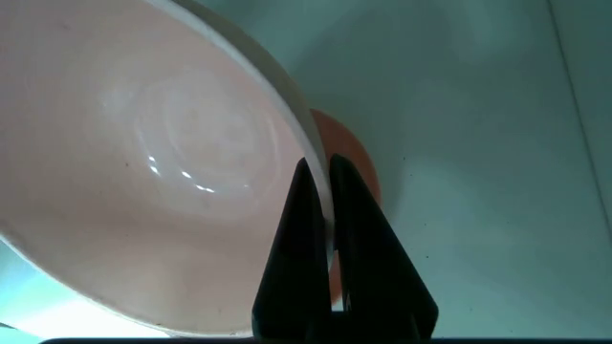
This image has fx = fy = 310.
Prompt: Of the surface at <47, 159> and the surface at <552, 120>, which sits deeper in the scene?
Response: the surface at <552, 120>

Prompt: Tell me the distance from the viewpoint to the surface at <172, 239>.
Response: Close to 6.4 inches.

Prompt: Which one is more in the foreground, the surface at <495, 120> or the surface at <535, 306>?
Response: It's the surface at <535, 306>.

